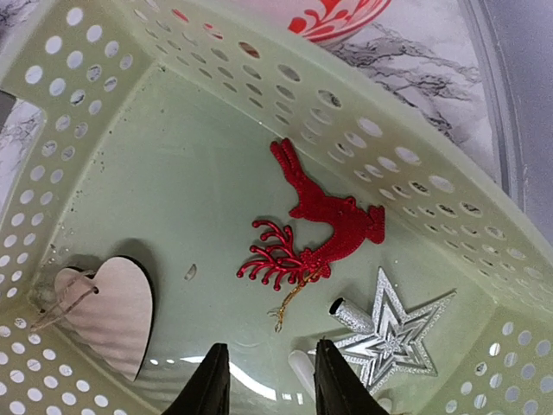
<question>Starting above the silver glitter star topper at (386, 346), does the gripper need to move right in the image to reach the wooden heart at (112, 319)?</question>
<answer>no</answer>
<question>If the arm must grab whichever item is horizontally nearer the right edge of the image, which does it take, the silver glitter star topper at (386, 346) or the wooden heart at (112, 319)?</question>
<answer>the silver glitter star topper</answer>
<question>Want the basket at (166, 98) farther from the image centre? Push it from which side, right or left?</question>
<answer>right</answer>
